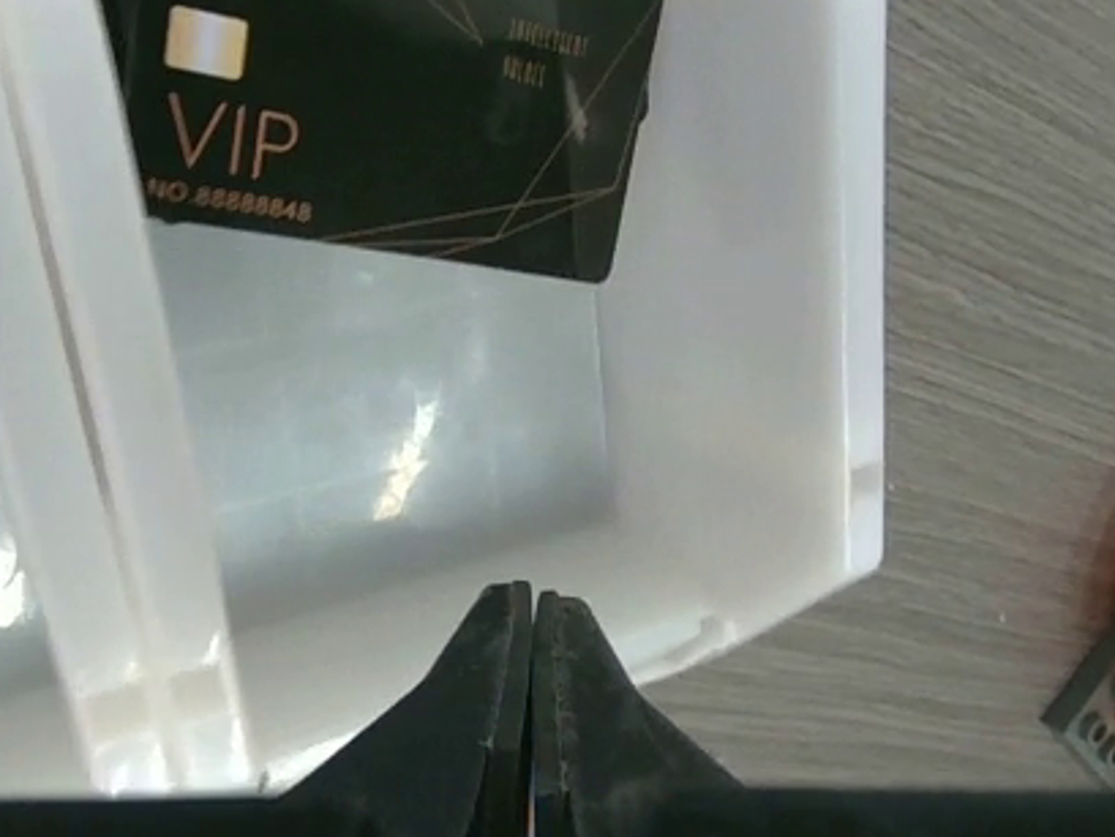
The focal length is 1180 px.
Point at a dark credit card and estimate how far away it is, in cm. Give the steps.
Position in the image: (391, 58)
Edges: (130, 17), (641, 103)
Span in pixels = √((641 - 130)² + (103 - 17)²) = 518 px
True span ≈ 8.5 cm
Distance from the camera = focal length × true span / span in pixels = 1180 × 8.5 / 518 = 19.4 cm
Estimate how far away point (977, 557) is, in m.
0.34
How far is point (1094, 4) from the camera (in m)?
0.30
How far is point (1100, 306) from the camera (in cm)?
32.9
